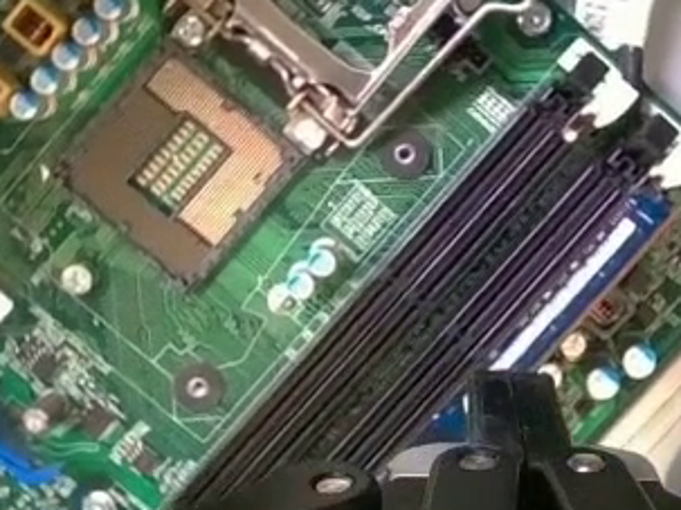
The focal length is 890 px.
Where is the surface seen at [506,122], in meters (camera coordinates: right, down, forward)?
(0.038, -0.030, 0.199)

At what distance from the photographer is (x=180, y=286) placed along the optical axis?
21.5 centimetres

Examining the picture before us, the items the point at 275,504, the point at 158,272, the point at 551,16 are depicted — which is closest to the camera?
the point at 275,504

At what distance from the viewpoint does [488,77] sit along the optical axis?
20.0 centimetres

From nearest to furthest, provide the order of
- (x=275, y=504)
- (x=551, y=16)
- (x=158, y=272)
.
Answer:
(x=275, y=504)
(x=551, y=16)
(x=158, y=272)

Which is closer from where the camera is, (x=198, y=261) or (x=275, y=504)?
(x=275, y=504)

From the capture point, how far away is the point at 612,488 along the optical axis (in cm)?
11.2

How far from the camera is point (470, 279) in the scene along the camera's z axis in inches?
8.07

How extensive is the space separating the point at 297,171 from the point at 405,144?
0.085 feet

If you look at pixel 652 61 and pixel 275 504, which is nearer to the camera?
pixel 275 504

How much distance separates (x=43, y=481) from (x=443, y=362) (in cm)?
10.1

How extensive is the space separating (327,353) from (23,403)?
2.94 inches

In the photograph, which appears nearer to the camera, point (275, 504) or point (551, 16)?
point (275, 504)

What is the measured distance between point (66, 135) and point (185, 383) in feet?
0.212

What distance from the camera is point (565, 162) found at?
0.648 feet

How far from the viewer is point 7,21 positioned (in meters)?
0.200

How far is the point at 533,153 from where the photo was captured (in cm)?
19.8

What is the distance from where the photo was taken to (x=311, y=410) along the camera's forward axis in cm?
21.4

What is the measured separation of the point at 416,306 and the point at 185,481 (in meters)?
0.071

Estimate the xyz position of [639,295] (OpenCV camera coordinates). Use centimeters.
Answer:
(7.1, 1.0, 20.7)

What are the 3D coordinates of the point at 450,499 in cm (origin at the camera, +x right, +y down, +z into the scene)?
(1.3, 2.9, 10.8)

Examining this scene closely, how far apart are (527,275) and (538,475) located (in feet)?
0.288

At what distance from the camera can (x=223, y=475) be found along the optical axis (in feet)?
0.721
